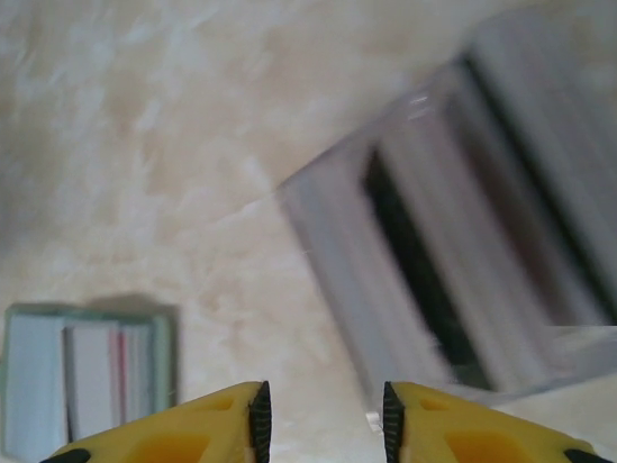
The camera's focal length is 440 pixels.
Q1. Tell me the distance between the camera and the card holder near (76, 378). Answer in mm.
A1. 270 mm.

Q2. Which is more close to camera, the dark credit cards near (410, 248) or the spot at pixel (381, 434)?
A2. The dark credit cards near (410, 248).

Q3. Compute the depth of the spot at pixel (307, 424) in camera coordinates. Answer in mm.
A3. 218 mm.

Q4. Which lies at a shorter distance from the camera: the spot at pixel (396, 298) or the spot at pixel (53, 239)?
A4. The spot at pixel (396, 298).

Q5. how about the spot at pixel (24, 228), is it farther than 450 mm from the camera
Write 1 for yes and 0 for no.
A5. 0

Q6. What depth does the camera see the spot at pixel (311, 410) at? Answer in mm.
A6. 217 mm.

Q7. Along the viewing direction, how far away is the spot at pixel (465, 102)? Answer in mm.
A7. 131 mm.

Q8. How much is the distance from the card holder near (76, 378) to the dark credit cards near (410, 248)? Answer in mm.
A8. 231 mm.

